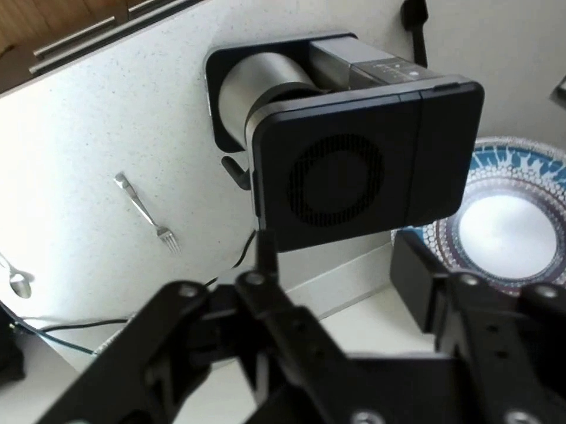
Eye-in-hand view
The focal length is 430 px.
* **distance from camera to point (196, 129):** 739 millimeters
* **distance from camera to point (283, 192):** 459 millimeters
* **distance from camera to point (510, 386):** 80 millimeters
